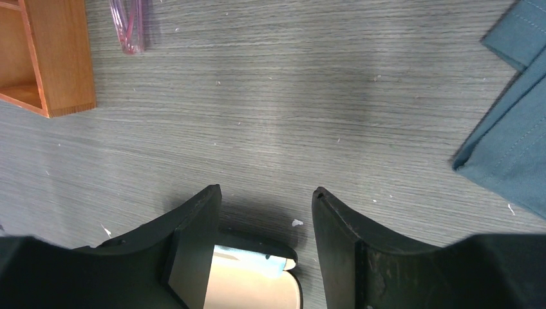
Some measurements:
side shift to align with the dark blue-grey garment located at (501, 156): Right by 0.13 meters.
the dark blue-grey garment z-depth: 0.15 meters.
